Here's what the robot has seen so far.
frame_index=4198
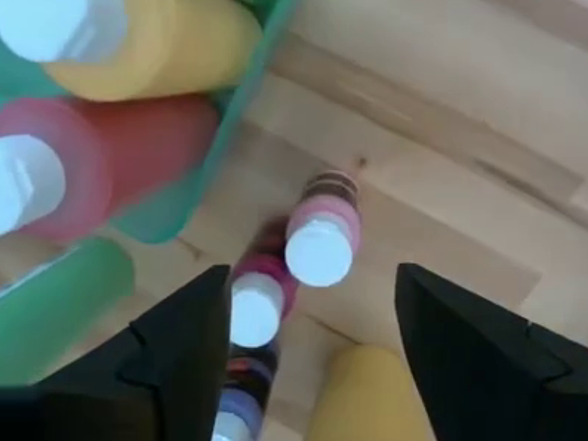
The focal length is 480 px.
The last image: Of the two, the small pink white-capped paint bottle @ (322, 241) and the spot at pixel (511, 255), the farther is the spot at pixel (511, 255).
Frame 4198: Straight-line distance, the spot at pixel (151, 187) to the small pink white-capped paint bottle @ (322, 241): 2.8 inches.
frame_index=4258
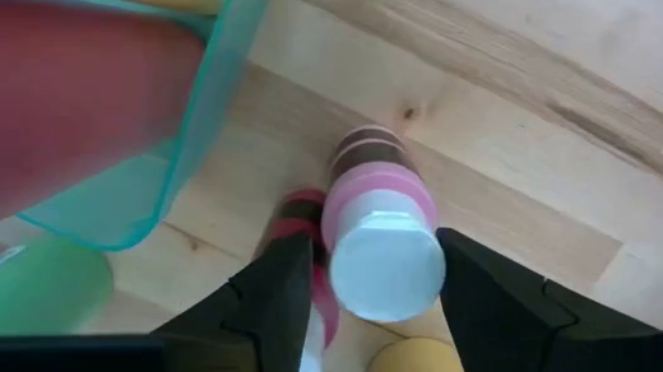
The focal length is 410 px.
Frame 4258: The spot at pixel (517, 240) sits 7.7 inches from the camera.
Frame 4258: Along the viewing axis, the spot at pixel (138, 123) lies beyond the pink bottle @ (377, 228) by 1.3 inches.
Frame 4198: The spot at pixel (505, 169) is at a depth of 10.6 inches.
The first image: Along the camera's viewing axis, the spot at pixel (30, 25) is 4.5 inches out.
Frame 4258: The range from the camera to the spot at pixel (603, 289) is 8.0 inches.
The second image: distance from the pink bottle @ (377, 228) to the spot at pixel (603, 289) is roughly 6.9 inches
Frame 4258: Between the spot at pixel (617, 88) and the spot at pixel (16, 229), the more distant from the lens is the spot at pixel (16, 229).
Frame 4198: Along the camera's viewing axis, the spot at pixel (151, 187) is 7.5 inches out.
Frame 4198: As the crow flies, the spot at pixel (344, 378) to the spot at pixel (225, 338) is 7.9 inches.
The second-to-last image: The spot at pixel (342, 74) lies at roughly 10.4 inches from the camera.
